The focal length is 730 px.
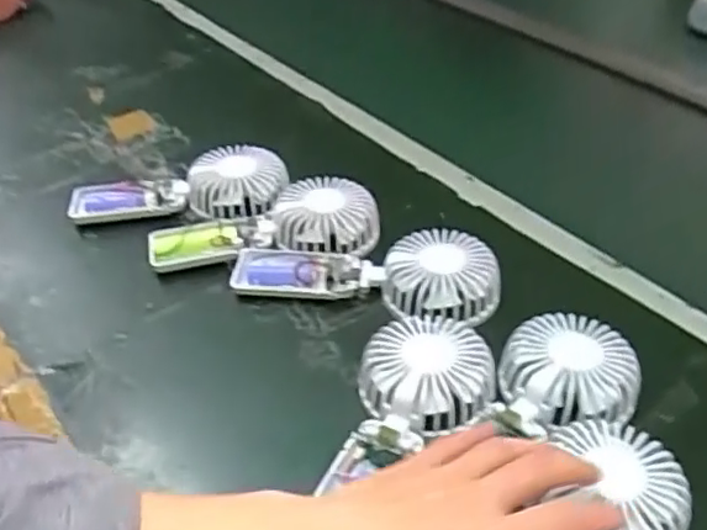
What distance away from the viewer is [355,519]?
0.32 meters

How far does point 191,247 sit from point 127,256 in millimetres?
58

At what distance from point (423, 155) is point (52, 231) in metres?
0.34

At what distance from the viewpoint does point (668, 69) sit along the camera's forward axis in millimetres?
1117

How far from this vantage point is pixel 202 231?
60.4 cm

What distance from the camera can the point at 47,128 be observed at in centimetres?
76.6

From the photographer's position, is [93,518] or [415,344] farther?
[415,344]

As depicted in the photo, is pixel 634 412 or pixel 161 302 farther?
pixel 161 302

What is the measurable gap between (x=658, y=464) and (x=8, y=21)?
2.801 feet

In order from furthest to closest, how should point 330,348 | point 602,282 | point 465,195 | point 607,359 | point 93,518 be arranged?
point 465,195 → point 602,282 → point 330,348 → point 607,359 → point 93,518

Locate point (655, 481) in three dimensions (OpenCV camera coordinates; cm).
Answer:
(16.6, 11.9, 39.4)

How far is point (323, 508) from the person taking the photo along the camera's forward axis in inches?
12.73

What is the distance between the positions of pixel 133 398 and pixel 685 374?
1.247ft

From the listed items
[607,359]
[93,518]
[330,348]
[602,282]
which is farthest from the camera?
[602,282]

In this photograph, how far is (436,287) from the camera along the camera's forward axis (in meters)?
0.53

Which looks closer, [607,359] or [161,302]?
[607,359]

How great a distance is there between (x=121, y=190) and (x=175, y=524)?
40.2 centimetres

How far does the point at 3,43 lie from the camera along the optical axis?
0.90 metres

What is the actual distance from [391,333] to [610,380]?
14.3 centimetres

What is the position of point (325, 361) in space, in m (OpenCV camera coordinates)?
(-0.020, 0.068, 0.516)

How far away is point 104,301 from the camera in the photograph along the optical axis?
22.64 inches

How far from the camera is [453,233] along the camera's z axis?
1.850 feet

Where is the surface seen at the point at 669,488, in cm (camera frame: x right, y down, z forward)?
(17.3, 12.3, 39.3)
